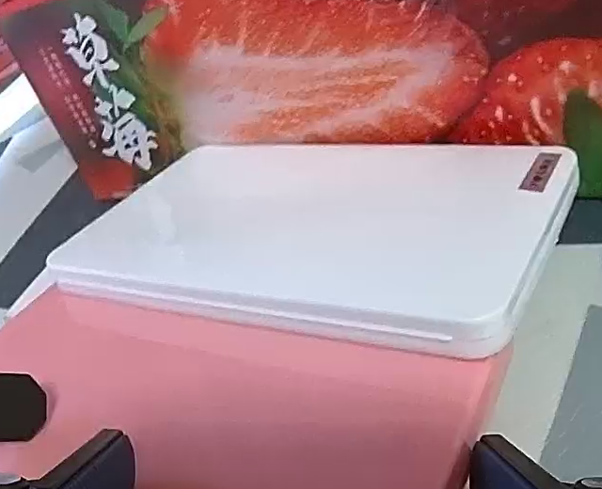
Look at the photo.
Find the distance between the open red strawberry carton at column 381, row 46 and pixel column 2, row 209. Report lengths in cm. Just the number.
29.9
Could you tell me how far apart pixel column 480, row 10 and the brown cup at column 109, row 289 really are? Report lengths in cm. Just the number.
Not in the image.
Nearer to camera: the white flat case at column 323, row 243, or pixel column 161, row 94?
white flat case at column 323, row 243
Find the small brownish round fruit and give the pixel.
Not in this picture.
